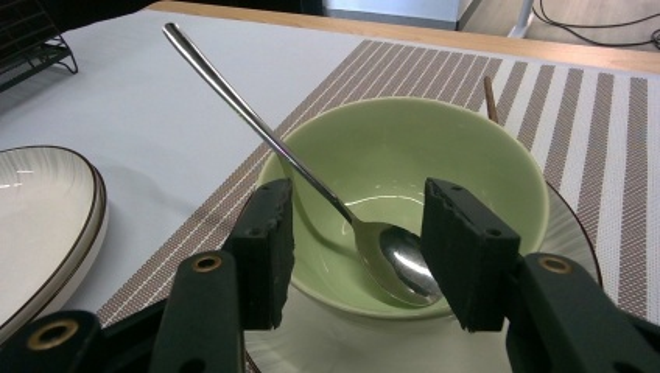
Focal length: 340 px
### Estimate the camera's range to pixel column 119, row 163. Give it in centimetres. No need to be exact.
30 cm.

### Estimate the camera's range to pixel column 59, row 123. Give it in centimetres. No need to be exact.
35 cm.

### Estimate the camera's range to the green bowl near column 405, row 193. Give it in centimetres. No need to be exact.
21 cm.

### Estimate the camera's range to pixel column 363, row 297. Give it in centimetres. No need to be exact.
17 cm.

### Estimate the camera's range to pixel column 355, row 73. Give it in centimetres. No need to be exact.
35 cm.

